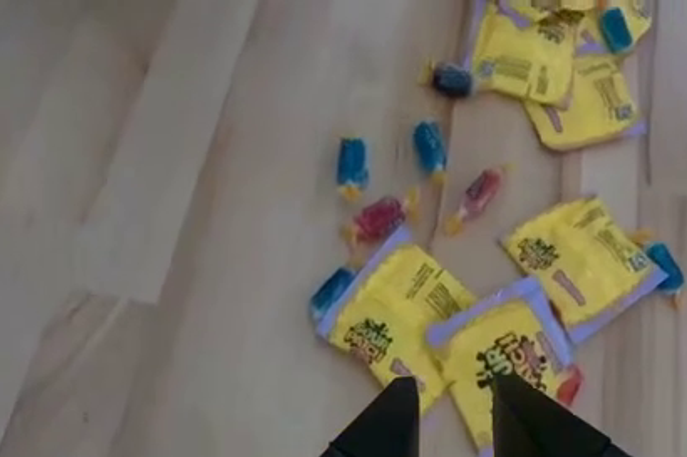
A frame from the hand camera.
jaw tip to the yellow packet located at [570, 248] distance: 25 cm
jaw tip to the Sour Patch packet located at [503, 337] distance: 19 cm
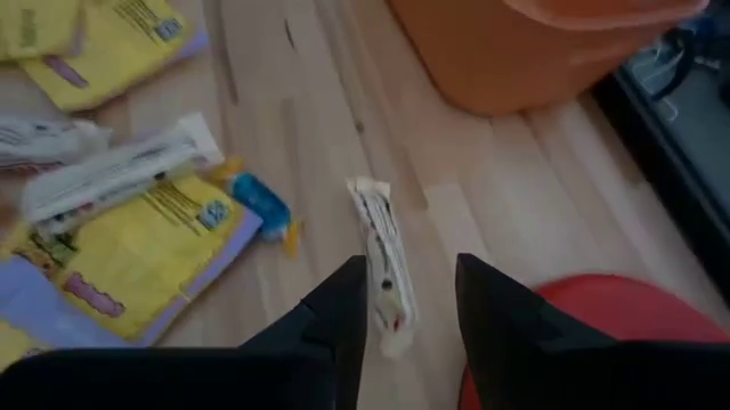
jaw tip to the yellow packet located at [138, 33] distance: 19 cm
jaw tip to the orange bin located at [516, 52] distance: 13 cm
